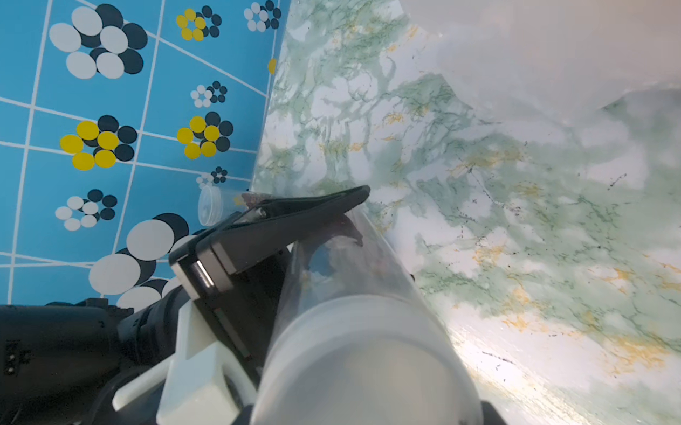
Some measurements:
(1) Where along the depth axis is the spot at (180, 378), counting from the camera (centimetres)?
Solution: 12cm.
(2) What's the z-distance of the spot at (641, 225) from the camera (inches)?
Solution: Roughly 9in.
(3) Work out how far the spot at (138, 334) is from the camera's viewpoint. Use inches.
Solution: Approximately 8in.
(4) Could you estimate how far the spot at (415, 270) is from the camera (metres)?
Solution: Looks like 0.37m.
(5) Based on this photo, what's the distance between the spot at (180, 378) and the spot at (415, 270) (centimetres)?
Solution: Roughly 28cm in a straight line.
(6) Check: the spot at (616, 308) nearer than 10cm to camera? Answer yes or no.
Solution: no
